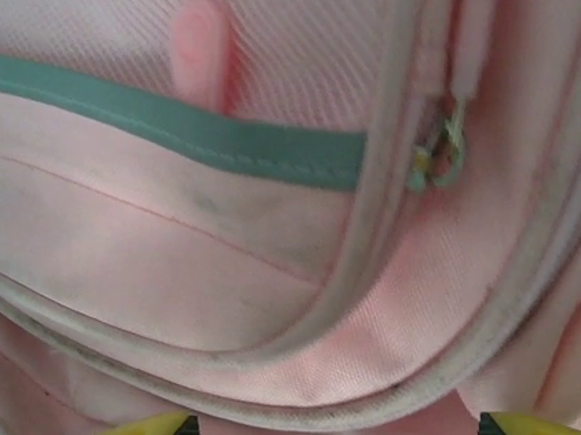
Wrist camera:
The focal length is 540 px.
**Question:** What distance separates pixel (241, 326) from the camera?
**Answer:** 102 mm

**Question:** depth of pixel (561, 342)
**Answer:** 89 mm

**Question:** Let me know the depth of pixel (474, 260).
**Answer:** 86 mm

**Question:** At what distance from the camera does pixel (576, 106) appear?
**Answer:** 71 mm

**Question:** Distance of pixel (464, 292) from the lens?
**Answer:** 88 mm

